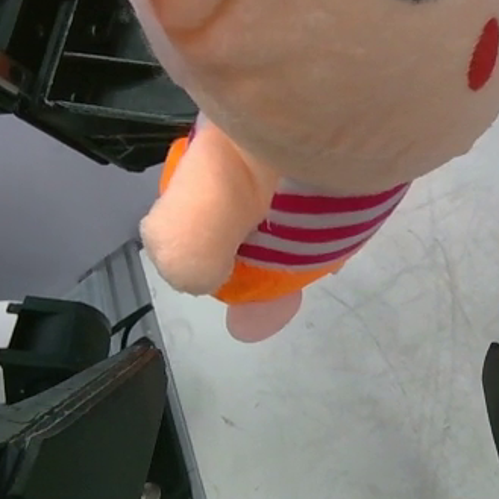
the plush toy near 346,49 forward separation from the fingertips along the approach axis: 1.6 centimetres
